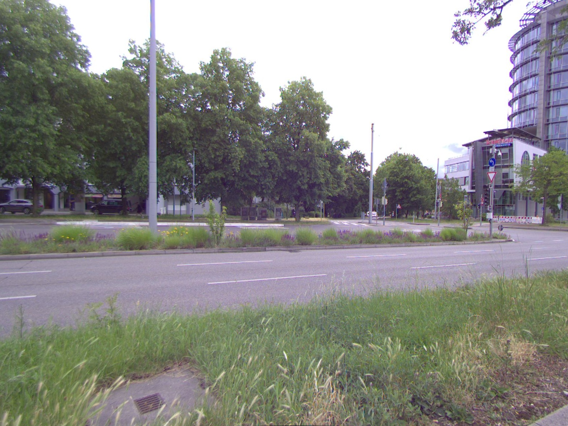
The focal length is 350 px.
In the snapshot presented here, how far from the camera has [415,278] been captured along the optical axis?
7976 millimetres

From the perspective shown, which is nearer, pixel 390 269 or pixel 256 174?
pixel 390 269

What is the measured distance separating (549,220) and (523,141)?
881 inches

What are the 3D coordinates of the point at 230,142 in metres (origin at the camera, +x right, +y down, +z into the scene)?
(-4.78, -6.06, 31.56)

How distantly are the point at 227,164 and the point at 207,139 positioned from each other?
2.69 m

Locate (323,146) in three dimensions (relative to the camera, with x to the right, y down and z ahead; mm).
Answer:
(3638, -5822, 31685)

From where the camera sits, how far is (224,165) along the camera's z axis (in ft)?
105

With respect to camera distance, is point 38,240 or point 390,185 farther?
point 390,185

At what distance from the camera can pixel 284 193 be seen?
40186mm

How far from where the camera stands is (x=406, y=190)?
69185 mm

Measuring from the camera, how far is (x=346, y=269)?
9347mm

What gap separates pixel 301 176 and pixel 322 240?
699 inches

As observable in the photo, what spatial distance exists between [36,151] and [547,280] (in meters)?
28.6

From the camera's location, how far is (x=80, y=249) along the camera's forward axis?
12133mm

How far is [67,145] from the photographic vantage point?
2772 centimetres

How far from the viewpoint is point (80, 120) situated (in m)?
28.0

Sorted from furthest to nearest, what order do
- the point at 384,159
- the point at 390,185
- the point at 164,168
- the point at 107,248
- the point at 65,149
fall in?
the point at 384,159 > the point at 390,185 > the point at 164,168 > the point at 65,149 > the point at 107,248

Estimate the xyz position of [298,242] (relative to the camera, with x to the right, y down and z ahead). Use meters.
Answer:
(0.70, 1.31, 16.19)

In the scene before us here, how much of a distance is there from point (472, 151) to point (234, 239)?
6464 cm

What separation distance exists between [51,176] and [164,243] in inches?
687

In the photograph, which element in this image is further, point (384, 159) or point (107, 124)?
point (384, 159)

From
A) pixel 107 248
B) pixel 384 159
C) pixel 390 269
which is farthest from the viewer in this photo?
pixel 384 159

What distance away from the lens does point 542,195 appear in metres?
56.3
